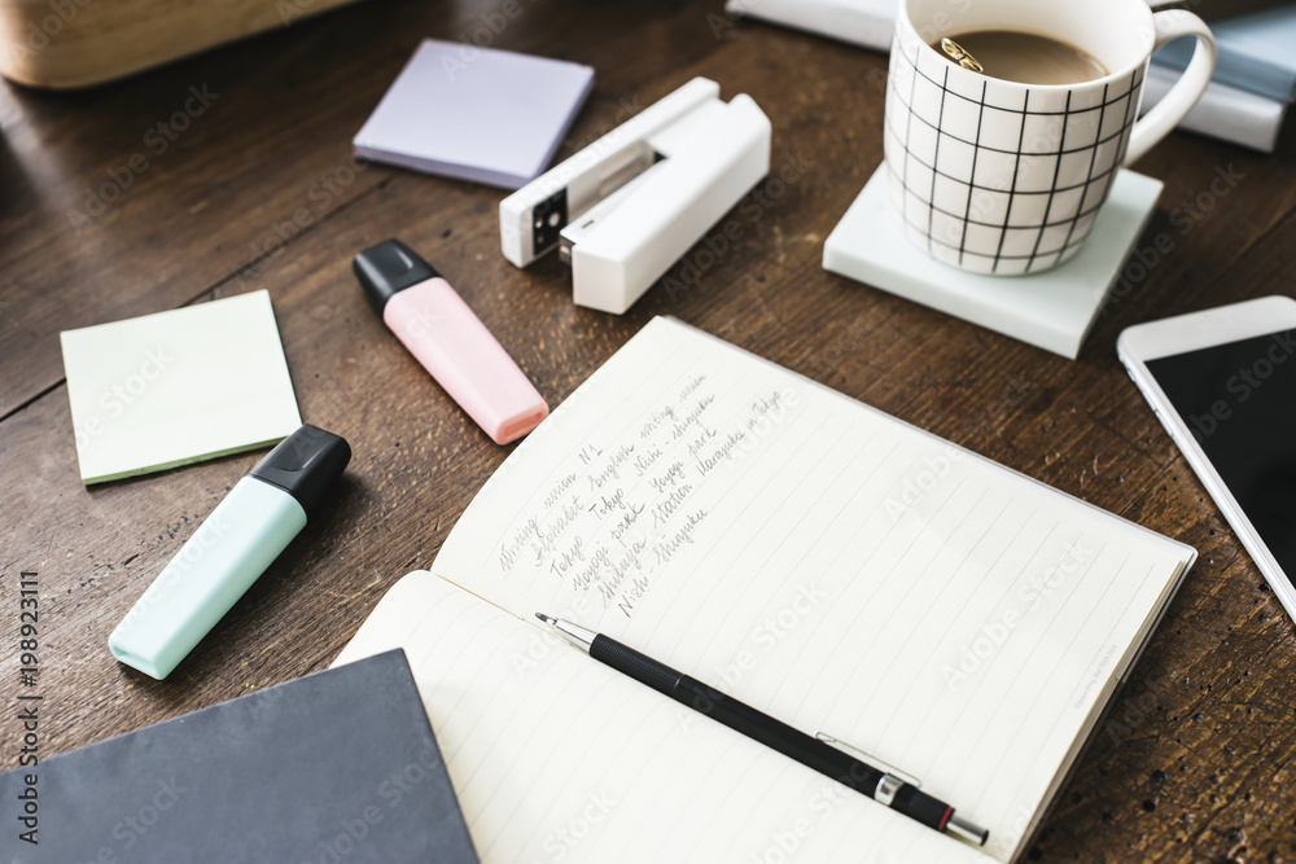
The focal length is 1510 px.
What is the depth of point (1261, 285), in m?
0.57
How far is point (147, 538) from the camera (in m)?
0.50
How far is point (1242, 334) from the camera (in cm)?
54.5
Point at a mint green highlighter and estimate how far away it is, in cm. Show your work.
Position in the image: (230, 551)
Edge pixels: (128, 665), (333, 434)
Apparent size = sqrt((333 - 128)^2 + (665 - 434)^2) = 309 px
Real size: about 9.9 cm
Depth = focal length * real size / apparent size = 1510 * 9.9 / 309 = 48.4 cm
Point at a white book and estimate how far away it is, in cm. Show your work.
Position in the image: (1222, 112)
Edge pixels: (1145, 84), (1281, 131)
Apparent size = sqrt((1281 - 1145)^2 + (131 - 84)^2) = 144 px
Real size: about 5.8 cm
Depth = focal length * real size / apparent size = 1510 * 5.8 / 144 = 60.8 cm
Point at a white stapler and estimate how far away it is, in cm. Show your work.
Position in the image: (639, 194)
Edge pixels: (517, 264), (763, 114)
Apparent size = sqrt((763 - 517)^2 + (264 - 114)^2) = 288 px
Real size: about 11.0 cm
Depth = focal length * real size / apparent size = 1510 * 11.0 / 288 = 57.7 cm
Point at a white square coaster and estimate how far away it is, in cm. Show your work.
Position in the image: (997, 297)
Edge pixels: (823, 261), (1119, 273)
Apparent size = sqrt((1119 - 823)^2 + (273 - 261)^2) = 296 px
Real size: about 11.0 cm
Depth = focal length * real size / apparent size = 1510 * 11.0 / 296 = 56.1 cm
